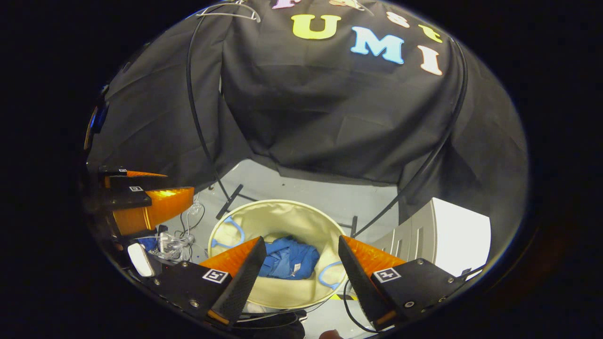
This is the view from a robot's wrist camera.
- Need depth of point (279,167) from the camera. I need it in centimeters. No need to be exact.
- 113 centimeters
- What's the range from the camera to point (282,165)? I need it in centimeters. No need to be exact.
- 112 centimeters
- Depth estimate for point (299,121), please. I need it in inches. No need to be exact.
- 34 inches
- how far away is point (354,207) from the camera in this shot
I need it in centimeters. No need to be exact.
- 97 centimeters
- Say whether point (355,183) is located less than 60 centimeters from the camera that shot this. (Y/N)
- N
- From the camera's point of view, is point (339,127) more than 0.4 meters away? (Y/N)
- Y
